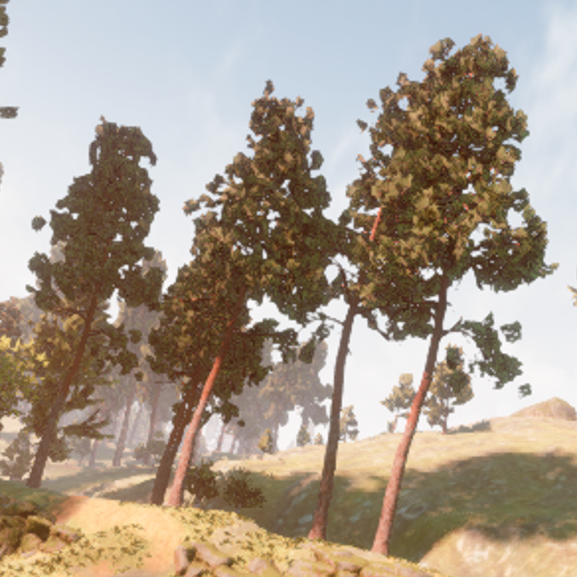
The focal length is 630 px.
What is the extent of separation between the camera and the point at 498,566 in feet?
126

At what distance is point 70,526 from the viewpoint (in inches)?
1359

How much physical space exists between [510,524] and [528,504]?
555 cm

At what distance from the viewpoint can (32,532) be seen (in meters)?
33.1

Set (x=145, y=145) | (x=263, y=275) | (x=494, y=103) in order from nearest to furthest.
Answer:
(x=263, y=275) → (x=494, y=103) → (x=145, y=145)

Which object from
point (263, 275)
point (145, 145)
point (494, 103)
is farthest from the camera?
point (145, 145)

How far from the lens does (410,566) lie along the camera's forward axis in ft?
98.6

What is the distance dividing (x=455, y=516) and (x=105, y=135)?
134 feet

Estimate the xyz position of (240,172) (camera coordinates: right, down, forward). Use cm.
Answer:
(-342, -731, 4462)

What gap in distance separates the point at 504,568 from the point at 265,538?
15803 mm

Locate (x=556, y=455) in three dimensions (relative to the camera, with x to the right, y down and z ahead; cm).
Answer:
(2360, 1515, 5602)

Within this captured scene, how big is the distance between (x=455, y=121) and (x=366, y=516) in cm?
2863

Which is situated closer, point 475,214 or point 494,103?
point 475,214

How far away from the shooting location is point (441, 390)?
255 ft

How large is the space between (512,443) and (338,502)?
73.4 ft

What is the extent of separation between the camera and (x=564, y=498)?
4658cm

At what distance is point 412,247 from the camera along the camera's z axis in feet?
142

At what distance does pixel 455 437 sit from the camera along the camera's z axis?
232 feet

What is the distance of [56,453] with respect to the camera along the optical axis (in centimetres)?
6167

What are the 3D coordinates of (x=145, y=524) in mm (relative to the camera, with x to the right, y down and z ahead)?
(-8248, 13628, 34029)

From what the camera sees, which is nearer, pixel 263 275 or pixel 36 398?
pixel 263 275

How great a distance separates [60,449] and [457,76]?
49751 millimetres
